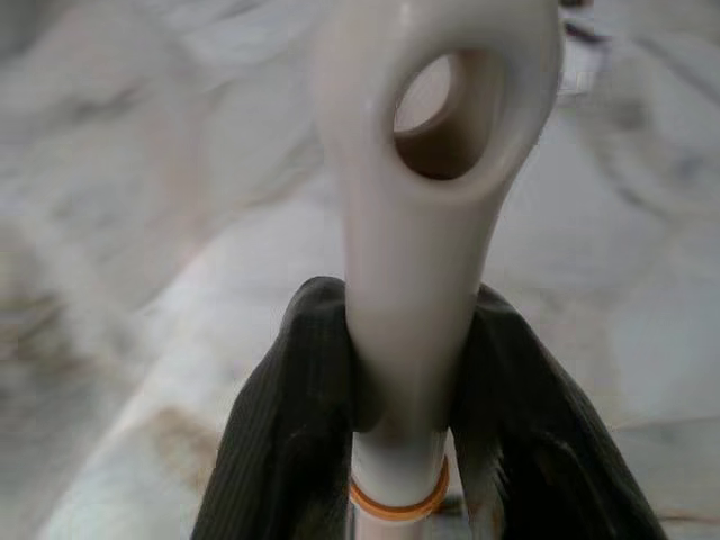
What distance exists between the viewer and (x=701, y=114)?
80.8 cm

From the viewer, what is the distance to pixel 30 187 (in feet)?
2.43

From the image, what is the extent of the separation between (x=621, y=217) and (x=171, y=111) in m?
0.79

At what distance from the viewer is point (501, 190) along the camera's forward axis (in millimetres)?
61

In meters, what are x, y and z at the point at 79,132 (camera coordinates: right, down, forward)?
(-0.476, -0.231, 0.754)

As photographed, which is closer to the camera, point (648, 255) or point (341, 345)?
point (341, 345)

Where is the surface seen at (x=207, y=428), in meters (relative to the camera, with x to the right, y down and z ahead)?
(-0.216, 0.216, 0.624)

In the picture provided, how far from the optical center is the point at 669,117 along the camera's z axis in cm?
80.2

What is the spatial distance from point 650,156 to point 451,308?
89.7 centimetres

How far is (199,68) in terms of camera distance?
77.2 centimetres

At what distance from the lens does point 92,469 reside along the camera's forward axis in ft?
2.00

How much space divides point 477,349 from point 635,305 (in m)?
0.82

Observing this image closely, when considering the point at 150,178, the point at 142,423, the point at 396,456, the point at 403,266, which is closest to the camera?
the point at 403,266

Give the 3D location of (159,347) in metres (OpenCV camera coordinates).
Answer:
(-0.295, 0.109, 0.651)

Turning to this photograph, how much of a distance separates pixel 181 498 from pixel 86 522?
0.12 m

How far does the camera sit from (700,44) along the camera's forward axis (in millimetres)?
826

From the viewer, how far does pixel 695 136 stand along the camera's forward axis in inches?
31.57

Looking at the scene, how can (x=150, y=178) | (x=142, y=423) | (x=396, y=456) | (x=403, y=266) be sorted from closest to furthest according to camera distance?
(x=403, y=266) < (x=396, y=456) < (x=142, y=423) < (x=150, y=178)

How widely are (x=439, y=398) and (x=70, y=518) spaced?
28.45 inches

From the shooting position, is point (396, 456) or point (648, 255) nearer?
point (396, 456)

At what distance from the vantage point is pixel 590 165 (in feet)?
2.57

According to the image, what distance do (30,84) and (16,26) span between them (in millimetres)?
107

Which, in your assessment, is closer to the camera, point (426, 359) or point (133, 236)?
point (426, 359)
